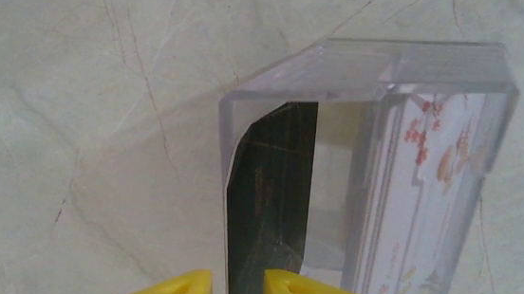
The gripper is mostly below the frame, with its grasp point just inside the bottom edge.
Operator: Before grasping the dark card near x=269, y=194, what lateral and vertical alignment move is needed (mm)? No need to be exact.
Robot: 9 to the right; 16 up
Operator: Advance the TCP 30 millimetres along its approach direction: would it remain short of the dark card near x=269, y=194?
Robot: No.
